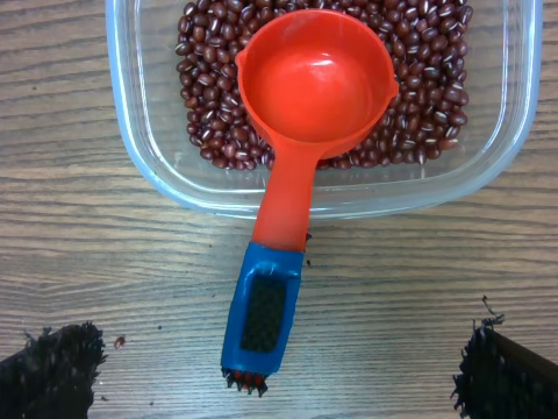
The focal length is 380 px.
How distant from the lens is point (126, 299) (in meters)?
0.237

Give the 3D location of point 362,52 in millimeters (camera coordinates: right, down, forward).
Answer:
(36, -67, 160)

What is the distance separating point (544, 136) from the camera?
207mm

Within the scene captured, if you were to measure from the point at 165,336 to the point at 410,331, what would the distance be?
0.503 ft

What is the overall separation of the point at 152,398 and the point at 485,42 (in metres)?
0.293

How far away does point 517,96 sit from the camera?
0.137 m

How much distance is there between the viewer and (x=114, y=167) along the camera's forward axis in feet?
0.732

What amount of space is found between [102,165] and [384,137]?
16.0cm

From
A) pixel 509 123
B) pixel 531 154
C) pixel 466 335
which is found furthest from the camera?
pixel 466 335

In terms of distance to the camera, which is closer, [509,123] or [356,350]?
[509,123]

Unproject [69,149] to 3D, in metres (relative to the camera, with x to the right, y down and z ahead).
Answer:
(-0.123, -0.035, 0.223)

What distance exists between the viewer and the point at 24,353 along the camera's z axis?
7.4cm

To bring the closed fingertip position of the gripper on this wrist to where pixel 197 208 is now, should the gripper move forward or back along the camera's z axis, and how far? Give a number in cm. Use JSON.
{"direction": "forward", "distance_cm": 5.6}

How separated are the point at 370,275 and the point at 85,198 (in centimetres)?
17.7

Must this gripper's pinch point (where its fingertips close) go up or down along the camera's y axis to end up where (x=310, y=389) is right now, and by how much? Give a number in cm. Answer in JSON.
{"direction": "down", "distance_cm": 8.1}

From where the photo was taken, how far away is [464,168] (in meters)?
0.149

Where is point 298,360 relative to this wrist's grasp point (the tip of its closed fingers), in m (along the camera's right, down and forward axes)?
(0.011, 0.061, 0.143)

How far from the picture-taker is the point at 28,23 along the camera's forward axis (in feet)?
0.695

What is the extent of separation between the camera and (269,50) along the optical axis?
164 mm

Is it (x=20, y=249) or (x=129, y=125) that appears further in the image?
(x=20, y=249)

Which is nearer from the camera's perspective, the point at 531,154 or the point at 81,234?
the point at 531,154

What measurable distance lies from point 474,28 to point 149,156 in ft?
0.597

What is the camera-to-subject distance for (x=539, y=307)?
0.224 meters

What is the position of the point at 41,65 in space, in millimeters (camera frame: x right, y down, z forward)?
(-135, -82, 215)

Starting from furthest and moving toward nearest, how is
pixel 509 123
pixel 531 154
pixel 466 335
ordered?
pixel 466 335
pixel 531 154
pixel 509 123

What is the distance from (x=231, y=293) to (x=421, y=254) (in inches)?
4.59

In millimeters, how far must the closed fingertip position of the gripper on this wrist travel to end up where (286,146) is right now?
81
